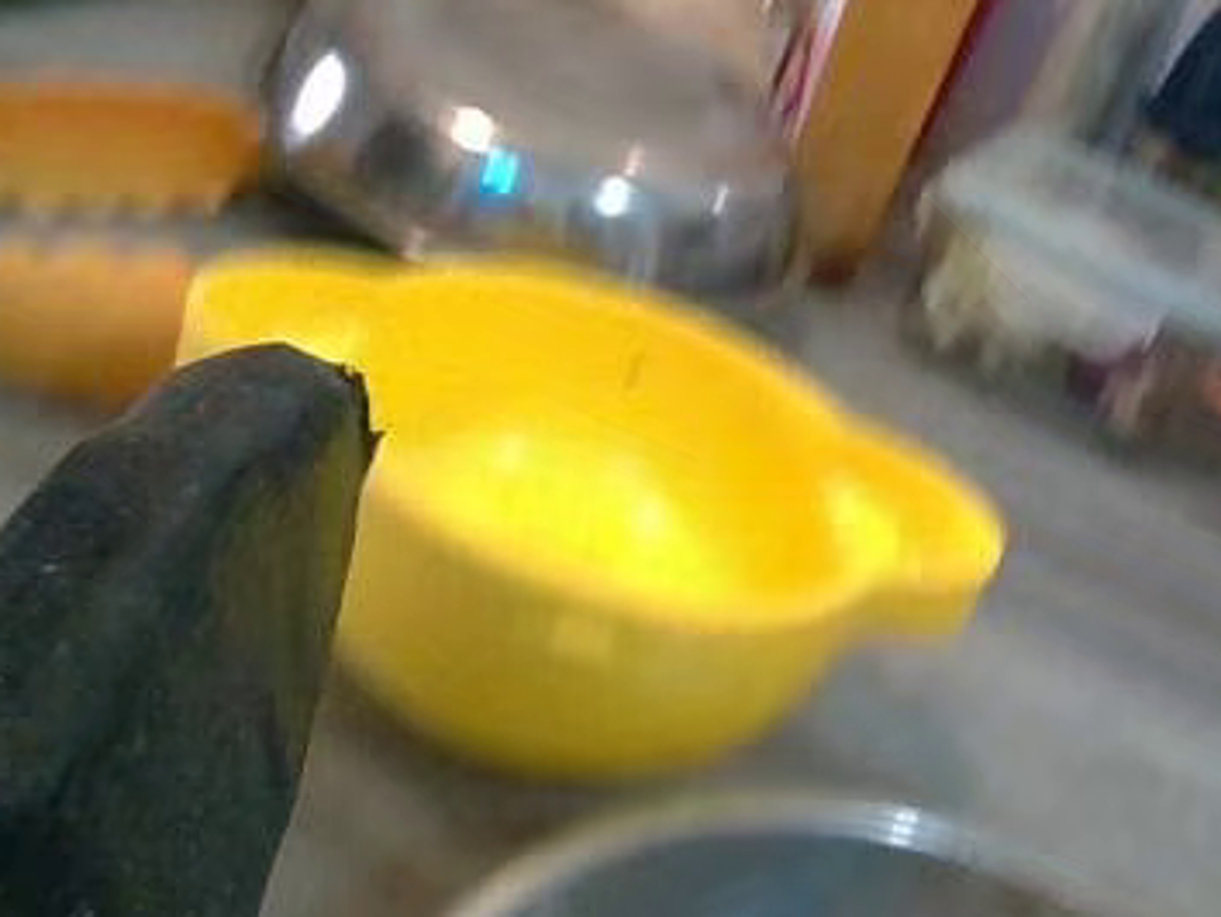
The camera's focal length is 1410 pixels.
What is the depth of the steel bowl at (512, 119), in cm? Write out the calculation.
True size ≈ 14.7 cm
Edges: (270, 84), (789, 161)
Size in the image = √((789 - 270)² + (161 - 84)²) = 525 px
Distance from the camera = focal length · true size / size in the image = 1410 · 14.7 / 525 = 39.5 cm
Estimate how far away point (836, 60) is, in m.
0.46
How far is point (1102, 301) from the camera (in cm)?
43.4
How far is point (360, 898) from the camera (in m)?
0.20
